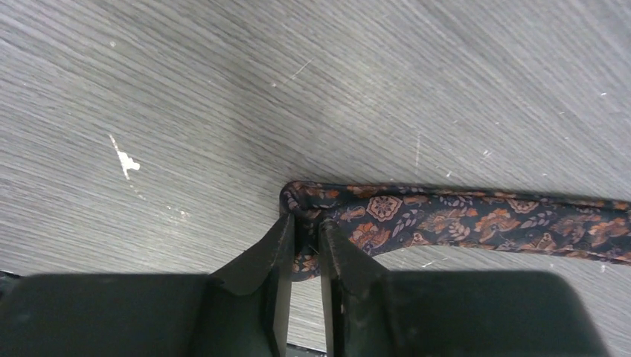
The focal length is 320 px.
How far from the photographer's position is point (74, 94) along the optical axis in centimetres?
13.2

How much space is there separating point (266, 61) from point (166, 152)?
0.064 m

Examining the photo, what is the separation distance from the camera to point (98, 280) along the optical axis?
3.4 cm

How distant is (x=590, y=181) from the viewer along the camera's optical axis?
0.645 ft

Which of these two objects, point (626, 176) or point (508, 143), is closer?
point (508, 143)

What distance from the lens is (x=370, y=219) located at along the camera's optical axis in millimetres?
166

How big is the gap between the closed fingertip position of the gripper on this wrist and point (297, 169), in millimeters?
30

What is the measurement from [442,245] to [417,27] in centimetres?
13.7

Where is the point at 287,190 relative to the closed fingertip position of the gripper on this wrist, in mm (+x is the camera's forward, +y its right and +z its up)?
(10, -9, 14)

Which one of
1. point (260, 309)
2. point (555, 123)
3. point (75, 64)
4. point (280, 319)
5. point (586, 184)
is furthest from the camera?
point (586, 184)

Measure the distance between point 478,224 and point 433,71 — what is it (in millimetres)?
94

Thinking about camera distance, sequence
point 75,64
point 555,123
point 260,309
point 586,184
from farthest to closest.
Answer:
point 586,184
point 555,123
point 75,64
point 260,309

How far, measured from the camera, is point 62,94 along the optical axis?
0.433 ft

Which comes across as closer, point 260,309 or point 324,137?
point 260,309

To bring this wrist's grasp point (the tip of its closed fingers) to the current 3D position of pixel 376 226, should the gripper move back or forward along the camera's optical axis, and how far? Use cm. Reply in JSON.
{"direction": "forward", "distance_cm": 1.9}

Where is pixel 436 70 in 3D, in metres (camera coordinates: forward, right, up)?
(0.147, 0.057, 0.051)

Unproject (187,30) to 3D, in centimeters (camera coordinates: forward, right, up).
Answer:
(12.5, -4.9, 6.0)

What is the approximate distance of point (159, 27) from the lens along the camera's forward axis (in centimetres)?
12.3

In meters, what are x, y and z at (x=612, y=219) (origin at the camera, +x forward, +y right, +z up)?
(0.203, 0.192, -0.024)

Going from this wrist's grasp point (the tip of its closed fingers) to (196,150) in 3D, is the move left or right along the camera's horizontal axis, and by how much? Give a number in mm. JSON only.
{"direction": "left", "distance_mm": 52}

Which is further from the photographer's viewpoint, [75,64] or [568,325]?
[75,64]

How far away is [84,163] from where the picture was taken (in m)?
0.149

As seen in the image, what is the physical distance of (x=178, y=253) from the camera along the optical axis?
18.6 centimetres

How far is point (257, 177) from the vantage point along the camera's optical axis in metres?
0.165

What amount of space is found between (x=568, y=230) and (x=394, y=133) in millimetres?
139

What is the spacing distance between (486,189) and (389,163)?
0.216ft
